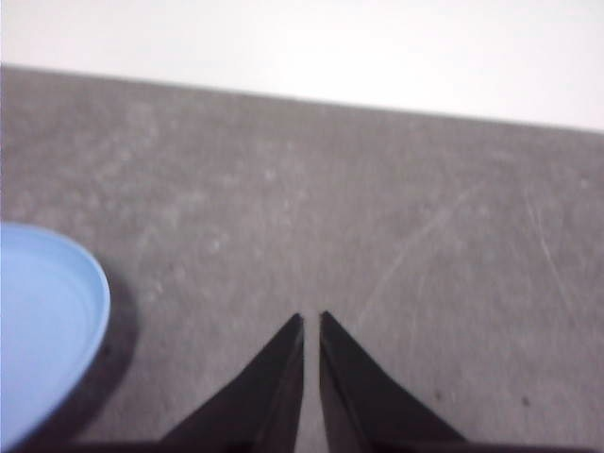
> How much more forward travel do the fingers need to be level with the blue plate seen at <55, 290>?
13.7 cm
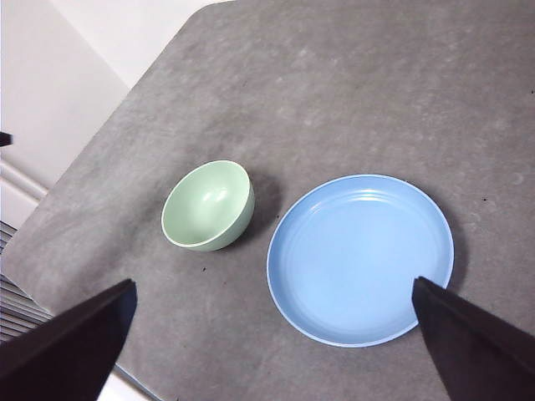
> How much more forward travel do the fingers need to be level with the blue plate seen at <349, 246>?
27.5 cm
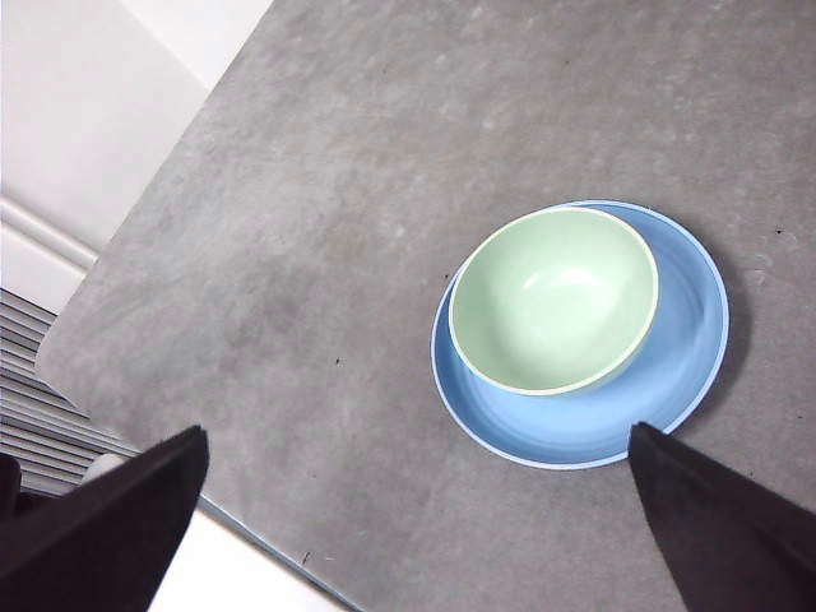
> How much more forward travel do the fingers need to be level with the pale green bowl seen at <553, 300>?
29.3 cm
